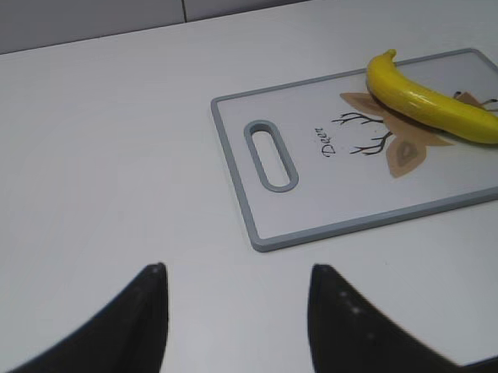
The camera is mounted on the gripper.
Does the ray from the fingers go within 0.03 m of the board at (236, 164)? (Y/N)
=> N
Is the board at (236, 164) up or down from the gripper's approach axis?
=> You'd move down.
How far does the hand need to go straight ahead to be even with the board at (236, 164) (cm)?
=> Still 32.5 cm.
